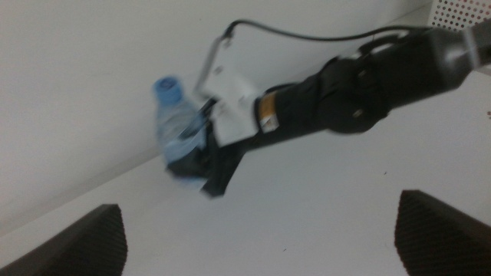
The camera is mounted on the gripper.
[request] Do we move right or left to line up with the bottle?
(A) right (B) left
[reply] B
[request] Along the line the hand is pointing, how far ahead of the fingertips does the bottle lie?
(A) 45.3 cm (B) 15.6 cm (C) 22.3 cm (D) 31.7 cm
[reply] D
